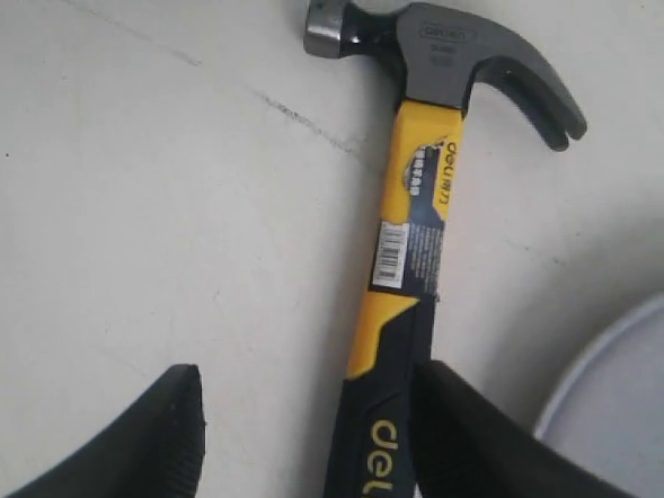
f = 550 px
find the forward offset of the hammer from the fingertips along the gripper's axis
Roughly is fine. ~0.11 meters
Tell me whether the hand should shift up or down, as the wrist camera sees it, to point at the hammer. Up
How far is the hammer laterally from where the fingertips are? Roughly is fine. 0.05 meters right
